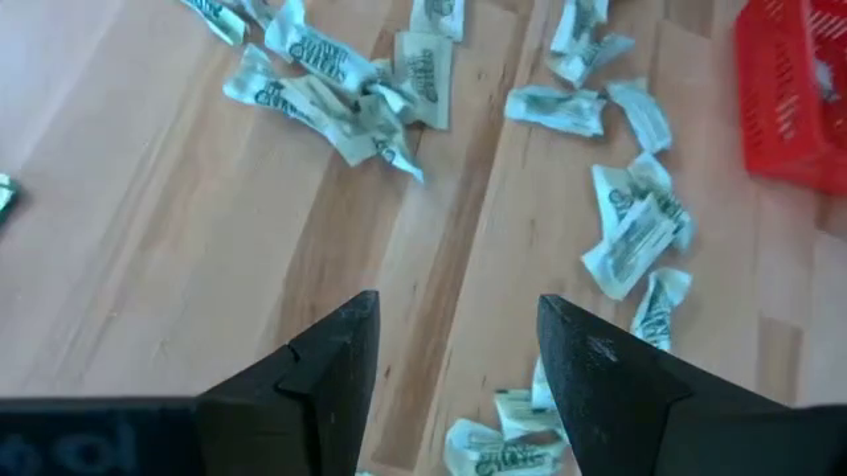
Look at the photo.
Question: Sideways and up-down adjustment to point the claw at the red basket seen at [789, 31]? Reply in plain English.
Answer: The alignment correction needed for the red basket seen at [789, 31] in the end effector's frame is 8.2 inches to the right and 3.4 inches up.

Question: From the fingertips, how far forward (along the gripper axis) is the red basket seen at [789, 31]? Reply in plain English.
Answer: Along the tool axis, the red basket seen at [789, 31] sits beyond the tool tip by 7.4 inches.

